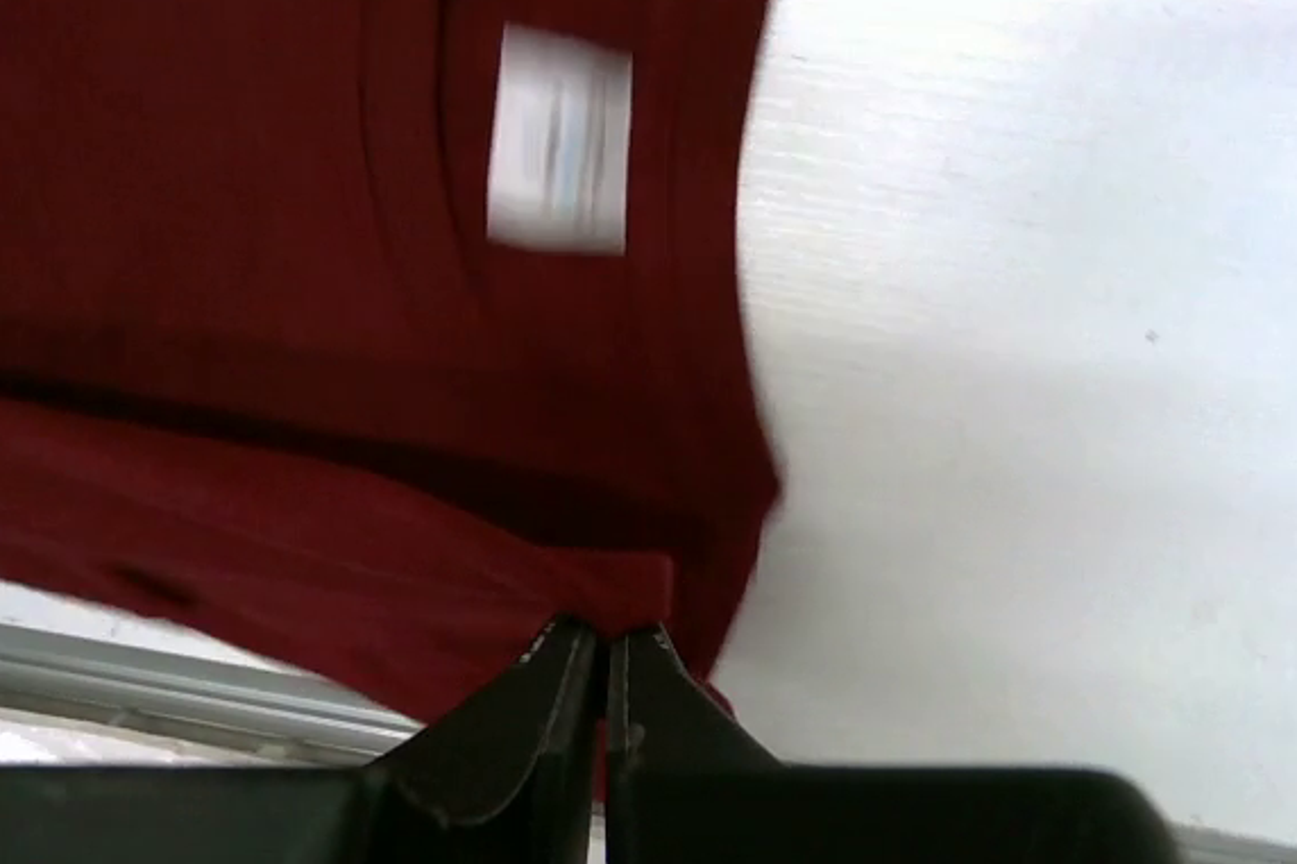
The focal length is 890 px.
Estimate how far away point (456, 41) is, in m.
0.17
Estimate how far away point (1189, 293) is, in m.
0.19
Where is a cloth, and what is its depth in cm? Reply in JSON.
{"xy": [264, 307], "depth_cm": 20.1}
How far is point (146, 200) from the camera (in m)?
0.19
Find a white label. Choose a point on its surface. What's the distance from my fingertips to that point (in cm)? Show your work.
Where the fingertips would meet: at (609, 622), depth ≈ 14.9 cm
White label: at (558, 171), depth ≈ 18.2 cm
Forward = object depth - fingertip depth = 18.2 - 14.9 = 3.3 cm
Right of the fingertips ≈ -1.2 cm
Down from the fingertips ≈ -8.9 cm
Distance = sqrt(forward^2 + right^2 + down^2) = sqrt(3.3^2 + (-1.2)^2 + (-8.9)^2) = 9.6 cm
